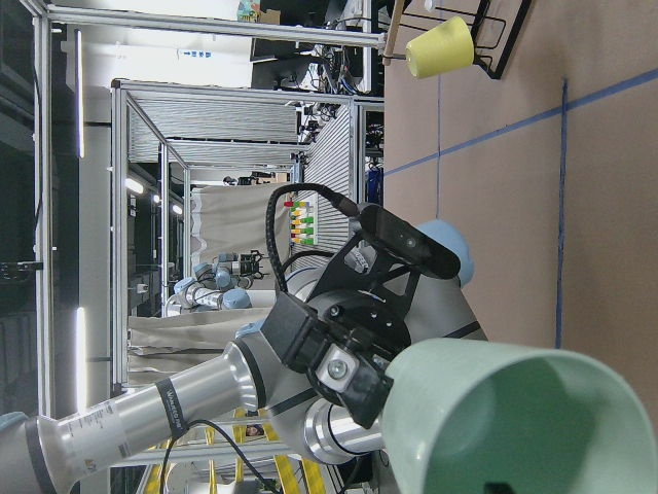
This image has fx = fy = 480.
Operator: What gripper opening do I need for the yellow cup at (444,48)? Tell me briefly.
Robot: The yellow cup at (444,48) is approximately 6.6 centimeters in width.
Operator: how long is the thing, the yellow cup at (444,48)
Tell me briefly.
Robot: At its longest, the yellow cup at (444,48) measures roughly 9.5 centimeters.
